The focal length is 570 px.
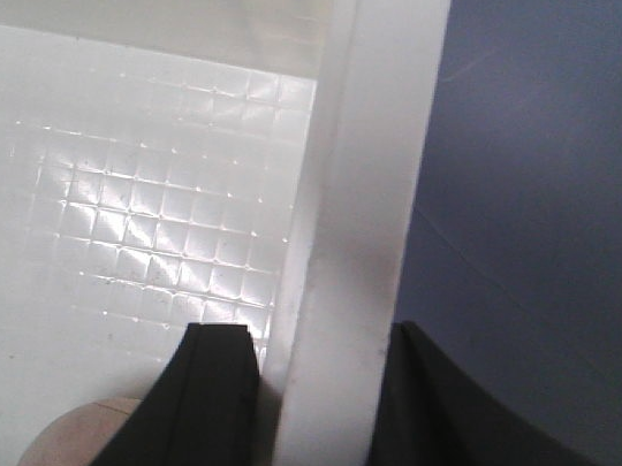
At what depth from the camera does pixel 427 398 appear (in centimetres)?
8.9

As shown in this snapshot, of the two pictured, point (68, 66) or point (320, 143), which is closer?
point (320, 143)

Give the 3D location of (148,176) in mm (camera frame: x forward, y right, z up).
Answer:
(303, -88, 30)

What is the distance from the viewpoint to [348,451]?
0.084 m

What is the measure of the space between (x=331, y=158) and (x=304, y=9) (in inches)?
5.12

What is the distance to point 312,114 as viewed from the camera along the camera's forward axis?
0.309 feet

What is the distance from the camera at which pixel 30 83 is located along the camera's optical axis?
30.5 centimetres

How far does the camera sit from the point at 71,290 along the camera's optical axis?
0.304 m

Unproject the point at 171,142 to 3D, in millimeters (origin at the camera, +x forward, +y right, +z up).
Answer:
(303, -75, 49)

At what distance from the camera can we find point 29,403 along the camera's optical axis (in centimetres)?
30.1

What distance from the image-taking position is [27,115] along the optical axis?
305 millimetres

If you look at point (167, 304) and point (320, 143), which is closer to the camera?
point (320, 143)

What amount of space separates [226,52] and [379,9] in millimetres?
206

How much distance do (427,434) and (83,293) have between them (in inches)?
10.25

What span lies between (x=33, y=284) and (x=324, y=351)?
0.877ft

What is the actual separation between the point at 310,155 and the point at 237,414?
0.134 ft

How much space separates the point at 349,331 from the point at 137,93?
25.6 centimetres

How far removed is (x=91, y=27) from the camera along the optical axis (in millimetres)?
283

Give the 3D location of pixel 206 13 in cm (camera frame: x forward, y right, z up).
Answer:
(23.1, -4.3, 9.1)

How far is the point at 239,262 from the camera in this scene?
30.4 cm

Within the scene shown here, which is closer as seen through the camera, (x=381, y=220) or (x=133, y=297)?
(x=381, y=220)
